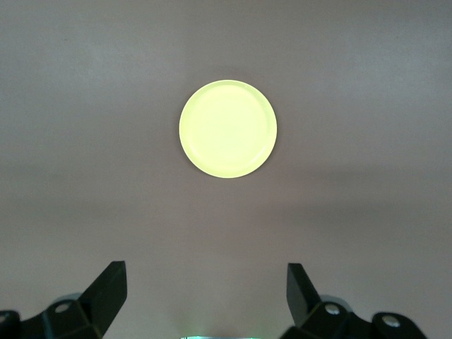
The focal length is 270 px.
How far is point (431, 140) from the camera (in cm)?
53.5
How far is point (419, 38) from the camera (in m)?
0.50
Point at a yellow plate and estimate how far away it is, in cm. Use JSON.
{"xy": [228, 120], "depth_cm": 52.7}
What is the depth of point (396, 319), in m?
0.10
